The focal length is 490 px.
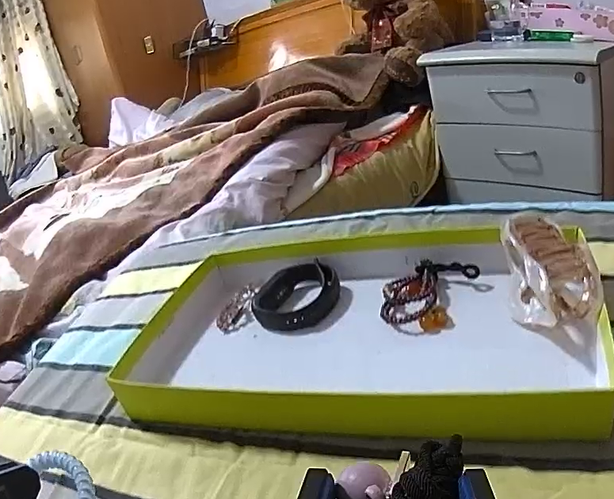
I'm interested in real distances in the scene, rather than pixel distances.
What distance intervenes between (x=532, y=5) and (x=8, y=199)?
2.465 meters

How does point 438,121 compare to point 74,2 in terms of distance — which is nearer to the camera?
point 438,121

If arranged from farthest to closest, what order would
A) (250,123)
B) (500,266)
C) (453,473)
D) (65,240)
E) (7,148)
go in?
1. (7,148)
2. (250,123)
3. (65,240)
4. (500,266)
5. (453,473)

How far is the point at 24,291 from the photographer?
796 millimetres

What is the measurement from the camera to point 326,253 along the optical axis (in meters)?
0.353

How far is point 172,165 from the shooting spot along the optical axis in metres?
1.296

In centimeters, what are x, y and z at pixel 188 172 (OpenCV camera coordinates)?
(-27.1, -18.3, 108.7)

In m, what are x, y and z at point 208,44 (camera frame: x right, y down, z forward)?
(-0.465, -0.940, 2.054)

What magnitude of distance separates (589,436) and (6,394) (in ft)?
2.156

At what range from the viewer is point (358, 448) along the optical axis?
0.214 meters

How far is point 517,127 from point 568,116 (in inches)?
4.60

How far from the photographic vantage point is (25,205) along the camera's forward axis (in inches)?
69.61

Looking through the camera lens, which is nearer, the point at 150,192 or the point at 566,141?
the point at 566,141

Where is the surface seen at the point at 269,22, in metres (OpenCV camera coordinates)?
(-0.184, -0.945, 1.868)

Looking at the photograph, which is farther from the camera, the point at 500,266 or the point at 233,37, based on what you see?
the point at 233,37

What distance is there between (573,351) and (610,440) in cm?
6.4

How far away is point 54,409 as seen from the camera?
0.326 m

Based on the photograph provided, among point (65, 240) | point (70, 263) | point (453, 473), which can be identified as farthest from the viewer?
point (65, 240)

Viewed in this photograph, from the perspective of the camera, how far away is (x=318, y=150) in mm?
1017

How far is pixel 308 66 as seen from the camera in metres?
1.232

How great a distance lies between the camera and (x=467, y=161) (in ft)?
3.502

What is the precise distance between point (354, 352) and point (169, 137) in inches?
52.90

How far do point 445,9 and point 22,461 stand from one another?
1409 mm
